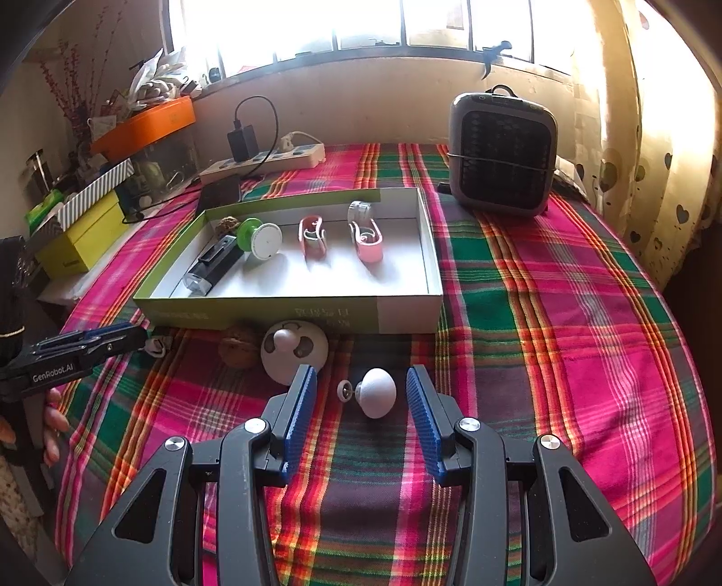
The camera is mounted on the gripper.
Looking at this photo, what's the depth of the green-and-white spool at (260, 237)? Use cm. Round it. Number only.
23

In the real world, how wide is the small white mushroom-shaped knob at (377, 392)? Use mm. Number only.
20

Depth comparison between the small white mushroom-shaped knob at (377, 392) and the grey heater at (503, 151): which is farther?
grey heater

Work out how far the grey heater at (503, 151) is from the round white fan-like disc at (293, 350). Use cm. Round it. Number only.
26

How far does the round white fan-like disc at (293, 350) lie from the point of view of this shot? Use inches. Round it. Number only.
6

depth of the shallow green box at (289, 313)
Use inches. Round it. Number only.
7

